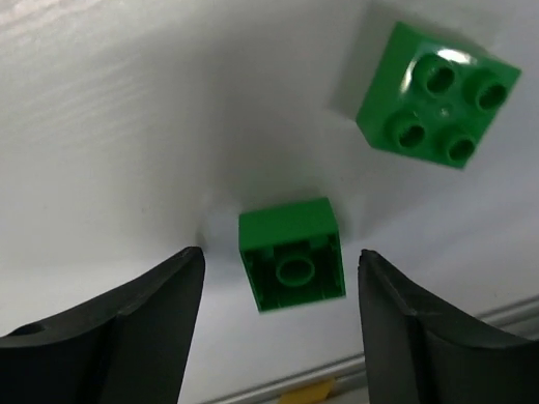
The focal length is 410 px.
Please work out how wide the green lego seen at (x=288, y=241) is.
A: 1.2 inches
B: 3.8 inches
C: 2.2 inches
A: 1.2 inches
Tell me the distance from the camera to the green lego seen at (x=288, y=241).
A: 9.4 inches
B: 5.1 inches
B: 5.1 inches
